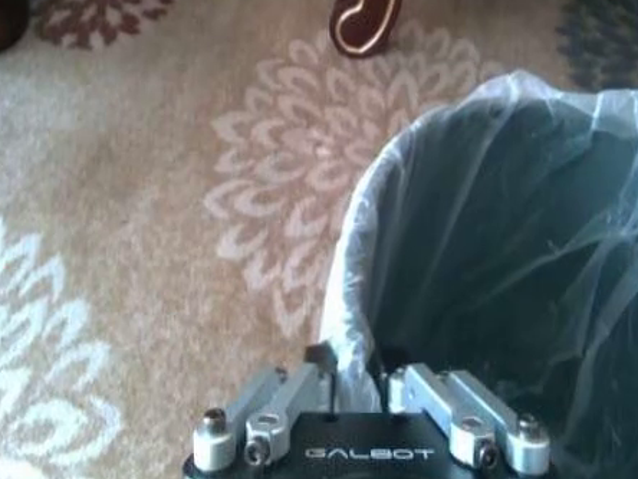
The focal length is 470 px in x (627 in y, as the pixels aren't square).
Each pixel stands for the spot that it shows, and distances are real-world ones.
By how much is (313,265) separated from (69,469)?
0.915ft

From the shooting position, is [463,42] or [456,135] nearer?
[456,135]

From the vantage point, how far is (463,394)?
14.7cm

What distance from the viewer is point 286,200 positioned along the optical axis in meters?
0.582

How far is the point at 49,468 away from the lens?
1.441 ft

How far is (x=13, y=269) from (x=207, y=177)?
22.8 cm

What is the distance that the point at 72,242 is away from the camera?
548mm

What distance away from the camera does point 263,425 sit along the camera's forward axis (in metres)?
0.132

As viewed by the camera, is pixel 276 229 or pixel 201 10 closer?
pixel 276 229

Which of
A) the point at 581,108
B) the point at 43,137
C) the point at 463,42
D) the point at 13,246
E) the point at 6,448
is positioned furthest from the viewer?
the point at 463,42

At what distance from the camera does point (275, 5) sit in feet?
2.505

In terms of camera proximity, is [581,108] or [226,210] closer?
[581,108]

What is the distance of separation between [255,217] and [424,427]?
44.7cm

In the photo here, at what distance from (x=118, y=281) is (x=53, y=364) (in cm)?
8.7

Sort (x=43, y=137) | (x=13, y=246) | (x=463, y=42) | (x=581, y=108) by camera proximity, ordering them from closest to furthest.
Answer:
(x=581, y=108), (x=13, y=246), (x=43, y=137), (x=463, y=42)

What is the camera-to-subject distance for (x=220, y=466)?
0.422 ft

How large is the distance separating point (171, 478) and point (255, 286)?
0.543 feet

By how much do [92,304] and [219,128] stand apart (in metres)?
0.233

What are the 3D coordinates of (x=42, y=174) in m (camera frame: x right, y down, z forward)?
(-0.351, -0.062, 0.594)

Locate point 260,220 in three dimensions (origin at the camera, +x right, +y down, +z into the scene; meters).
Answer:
(-0.071, -0.019, 0.566)

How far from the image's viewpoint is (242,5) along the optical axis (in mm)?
762

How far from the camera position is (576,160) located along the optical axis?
9.87 inches

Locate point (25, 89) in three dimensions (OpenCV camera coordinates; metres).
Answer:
(-0.419, -0.160, 0.662)
